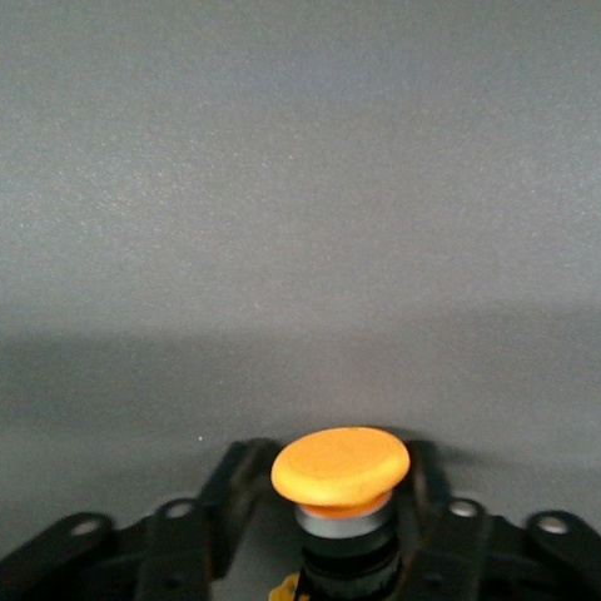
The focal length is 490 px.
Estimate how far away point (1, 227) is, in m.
0.16
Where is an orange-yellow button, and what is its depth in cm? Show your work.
Position in the image: (339, 472)
Edges: (272, 472), (407, 472)
Size in the image = 407 − 272 = 135 px
Real size ≈ 3.7 cm
Distance from the camera = focal length × real size ÷ size in the image = 490 × 3.7 ÷ 135 = 13.4 cm
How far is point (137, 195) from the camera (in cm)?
15.3
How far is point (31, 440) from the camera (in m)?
0.16
